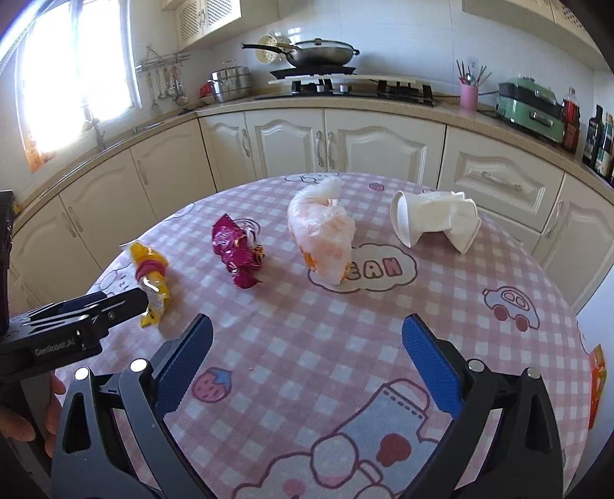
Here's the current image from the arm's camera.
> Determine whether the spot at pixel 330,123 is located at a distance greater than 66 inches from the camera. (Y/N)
N
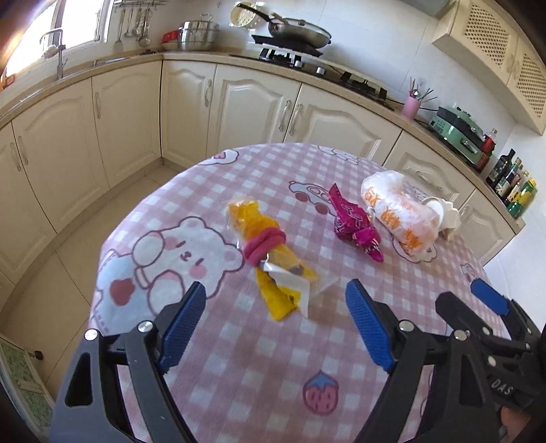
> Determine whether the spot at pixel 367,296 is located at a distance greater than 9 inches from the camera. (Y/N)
N
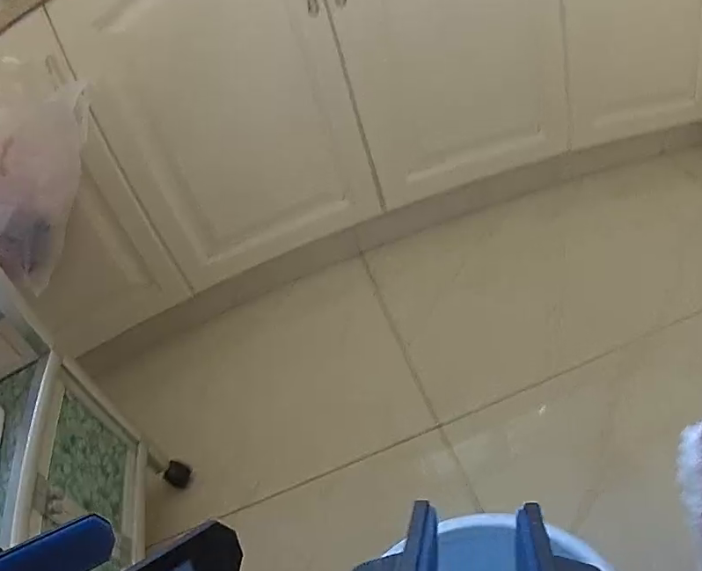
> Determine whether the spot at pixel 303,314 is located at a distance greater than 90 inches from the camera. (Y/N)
N
